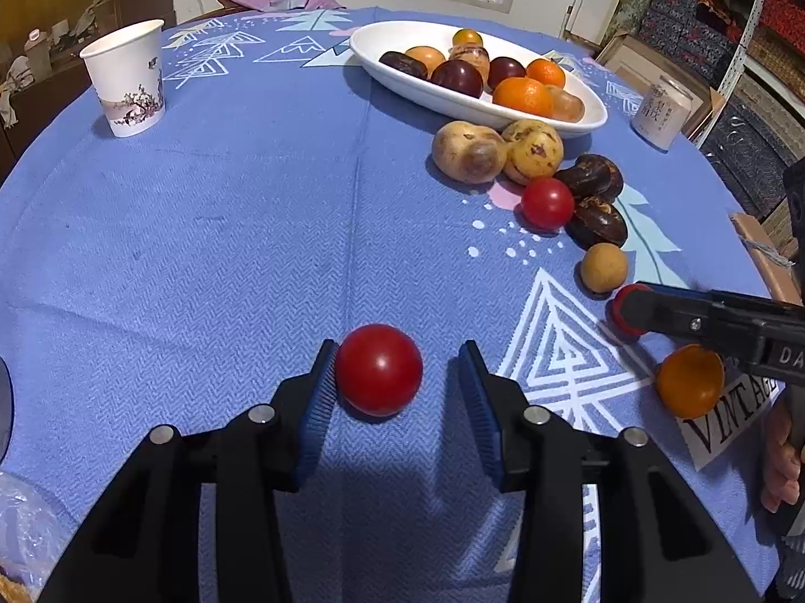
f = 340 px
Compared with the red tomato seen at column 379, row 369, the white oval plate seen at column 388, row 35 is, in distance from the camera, farther.
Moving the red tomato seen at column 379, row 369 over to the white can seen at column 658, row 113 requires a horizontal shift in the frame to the right.
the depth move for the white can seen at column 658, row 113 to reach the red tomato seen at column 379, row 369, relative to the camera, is closer
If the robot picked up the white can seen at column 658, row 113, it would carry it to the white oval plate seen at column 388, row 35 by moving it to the left in the frame.
